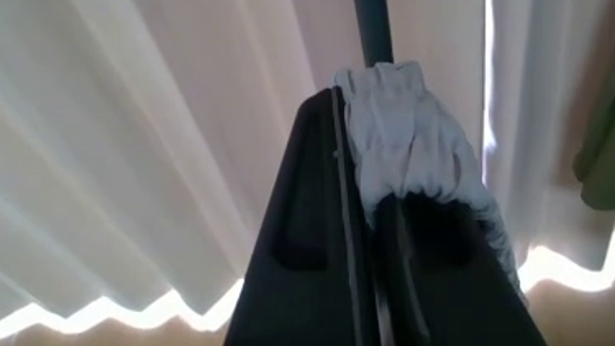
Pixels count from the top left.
> does point 277,35 sit closer to the lens than point 125,327 does
yes
> Point 296,5 — depth? (in inches)
approx. 21.2 in
> What distance is point 264,36 from the camera at? (in inches)
approx. 22.3 in
> Tell me how far into the scene point 76,297 sits, measured from the camera. (in inches)
approx. 45.1 in
> Depth reading at point 35,143? (in inches)
approx. 29.0 in
> Please report the distance between the lens and point 115,58. (in inches)
approx. 23.8 in
> Estimate the distance that separates point 115,58 and point 277,35. (in inches)
approx. 7.7 in
